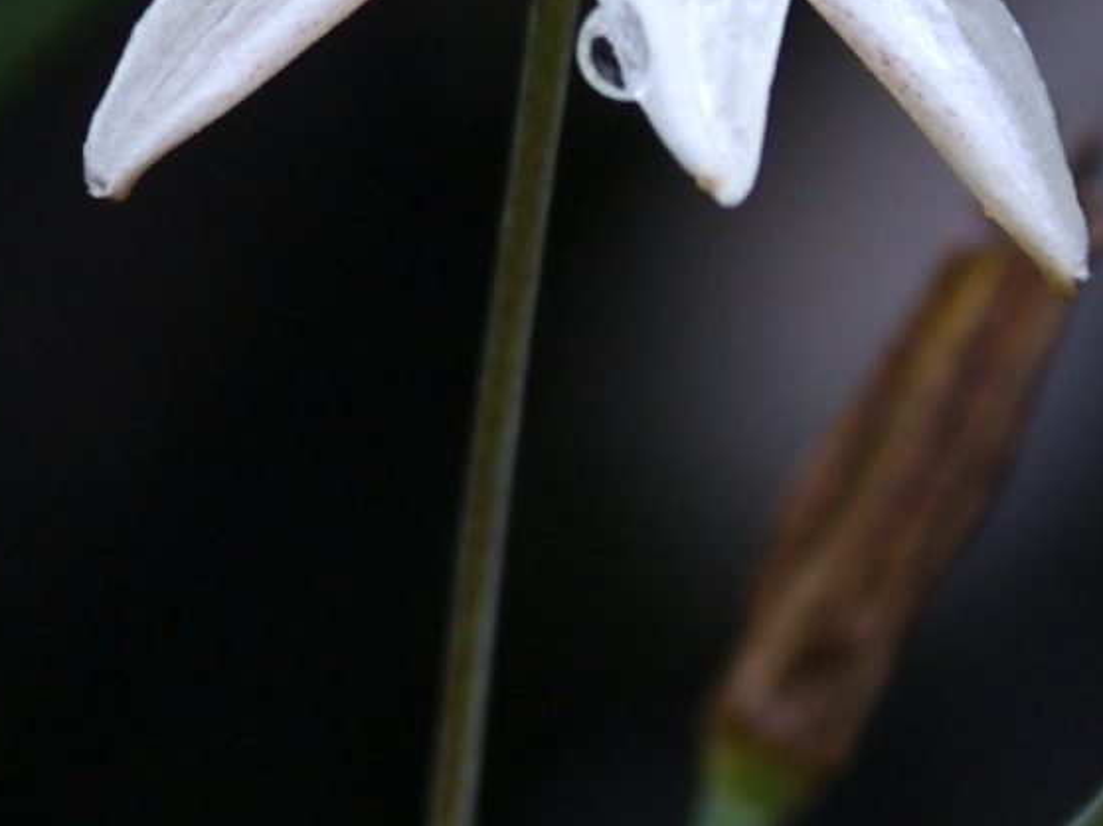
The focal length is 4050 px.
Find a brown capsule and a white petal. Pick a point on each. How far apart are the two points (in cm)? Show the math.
Brown capsule: at (884, 516), depth ~ 9.4 cm
White petal: at (932, 28), depth ~ 7.7 cm
Difference in the image plane ~ 1.2 cm
Depth difference = 9.4 - 7.7 = 1.7 cm
Distance = sqrt(difference in the image plane**2 + depth difference**2) = sqrt(1.2**2 + 1.7**2) = 2.1 cm
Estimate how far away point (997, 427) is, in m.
0.092
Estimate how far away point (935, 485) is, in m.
0.093
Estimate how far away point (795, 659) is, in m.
0.095
